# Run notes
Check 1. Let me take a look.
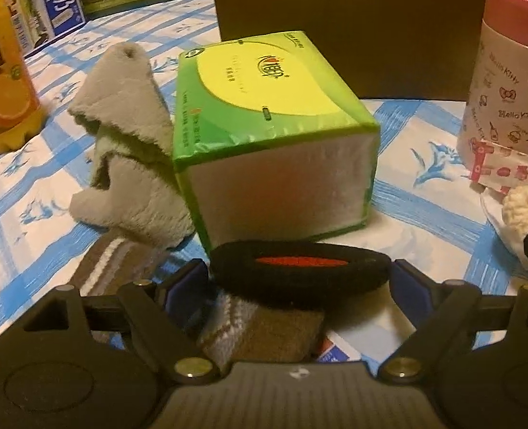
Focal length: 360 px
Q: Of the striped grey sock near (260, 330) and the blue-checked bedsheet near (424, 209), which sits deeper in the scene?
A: the blue-checked bedsheet
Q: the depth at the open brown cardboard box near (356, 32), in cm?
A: 25.9cm
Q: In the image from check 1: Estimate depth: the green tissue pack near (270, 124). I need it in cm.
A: 15.8cm
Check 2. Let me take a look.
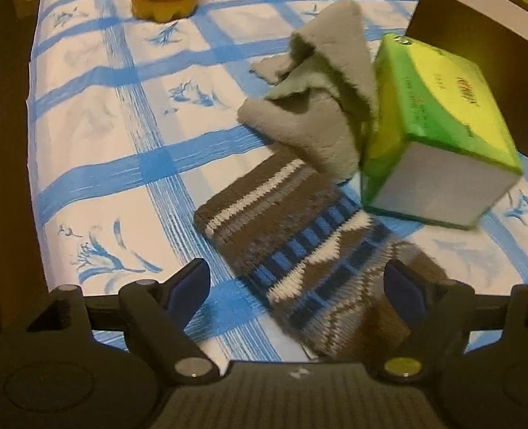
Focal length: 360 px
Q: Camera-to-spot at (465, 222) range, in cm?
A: 24.7cm
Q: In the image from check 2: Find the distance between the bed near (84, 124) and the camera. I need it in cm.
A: 26.0cm
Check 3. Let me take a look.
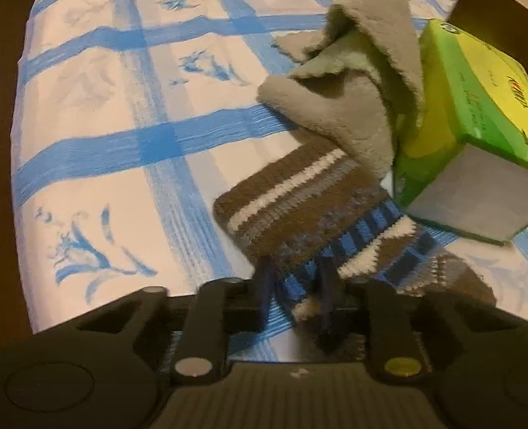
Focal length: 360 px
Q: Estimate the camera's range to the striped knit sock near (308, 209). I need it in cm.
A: 17.9cm
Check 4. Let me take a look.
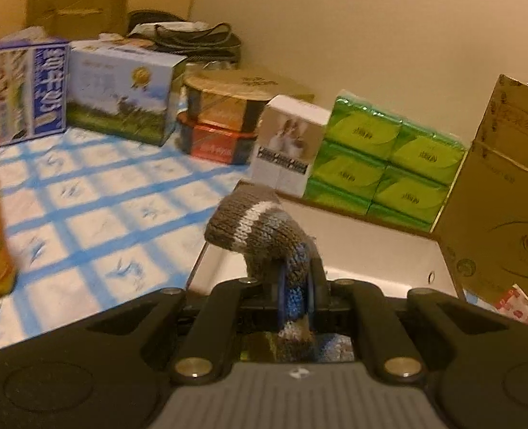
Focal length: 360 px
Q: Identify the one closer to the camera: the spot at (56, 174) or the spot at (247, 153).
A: the spot at (56, 174)
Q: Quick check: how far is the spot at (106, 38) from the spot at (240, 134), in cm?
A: 80.3cm
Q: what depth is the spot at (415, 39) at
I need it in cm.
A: 101.0cm
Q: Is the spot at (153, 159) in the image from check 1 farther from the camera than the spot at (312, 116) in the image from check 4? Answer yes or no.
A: no
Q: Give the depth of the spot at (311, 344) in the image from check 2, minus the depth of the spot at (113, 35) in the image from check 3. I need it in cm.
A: -6.7cm
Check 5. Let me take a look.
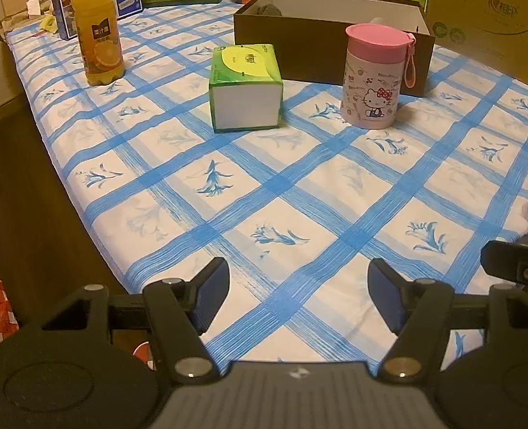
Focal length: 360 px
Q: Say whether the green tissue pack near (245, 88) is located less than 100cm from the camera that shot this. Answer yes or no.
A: yes
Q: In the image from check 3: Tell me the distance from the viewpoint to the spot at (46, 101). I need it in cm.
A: 20.8cm
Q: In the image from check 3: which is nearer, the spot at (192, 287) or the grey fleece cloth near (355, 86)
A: the spot at (192, 287)
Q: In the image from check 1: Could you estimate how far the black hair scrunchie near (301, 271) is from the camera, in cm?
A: 14.2cm
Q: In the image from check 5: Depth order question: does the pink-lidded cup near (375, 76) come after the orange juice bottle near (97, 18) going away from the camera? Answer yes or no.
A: no
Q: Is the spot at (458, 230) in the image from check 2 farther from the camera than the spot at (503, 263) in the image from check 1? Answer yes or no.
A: yes
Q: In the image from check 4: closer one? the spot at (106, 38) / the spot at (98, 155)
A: the spot at (98, 155)
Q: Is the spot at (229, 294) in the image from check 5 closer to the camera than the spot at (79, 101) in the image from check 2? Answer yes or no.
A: no
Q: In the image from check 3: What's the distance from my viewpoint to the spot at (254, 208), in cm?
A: 17.7cm
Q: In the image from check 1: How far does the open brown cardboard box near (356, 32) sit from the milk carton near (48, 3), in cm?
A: 73.5cm
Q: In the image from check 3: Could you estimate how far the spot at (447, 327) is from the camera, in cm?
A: 7.1cm
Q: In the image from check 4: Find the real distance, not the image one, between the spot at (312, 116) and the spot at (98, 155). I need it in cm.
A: 46.9cm
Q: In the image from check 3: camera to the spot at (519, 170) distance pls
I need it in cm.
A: 15.6cm
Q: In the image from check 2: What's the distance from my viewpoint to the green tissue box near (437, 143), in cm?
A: 19.0cm
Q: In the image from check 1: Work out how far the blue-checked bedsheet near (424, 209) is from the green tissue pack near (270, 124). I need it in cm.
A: 12.0cm
